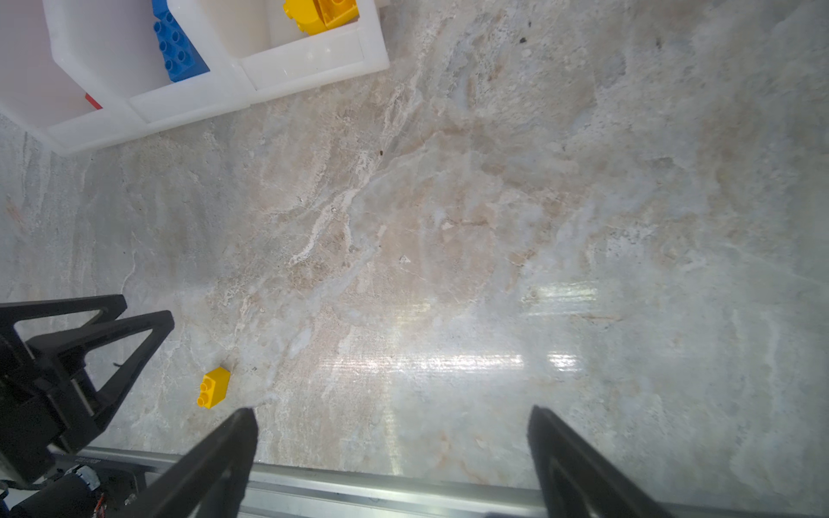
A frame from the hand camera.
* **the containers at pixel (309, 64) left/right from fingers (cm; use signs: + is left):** 5.9
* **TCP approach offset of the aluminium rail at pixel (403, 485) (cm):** 8.6
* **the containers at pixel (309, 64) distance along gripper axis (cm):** 18.4
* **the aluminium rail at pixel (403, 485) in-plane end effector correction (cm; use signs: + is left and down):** [-1.0, 20.0]
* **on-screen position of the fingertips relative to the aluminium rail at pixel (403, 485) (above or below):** above
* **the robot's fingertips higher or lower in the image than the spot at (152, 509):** higher
